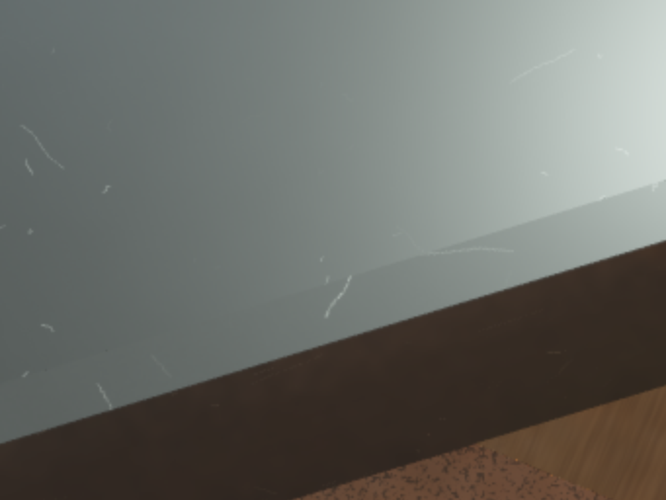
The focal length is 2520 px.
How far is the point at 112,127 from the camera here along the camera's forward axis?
26.18 inches

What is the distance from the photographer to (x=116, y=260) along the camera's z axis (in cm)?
65.7

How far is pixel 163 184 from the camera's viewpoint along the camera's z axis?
0.660 meters

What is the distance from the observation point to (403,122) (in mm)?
659
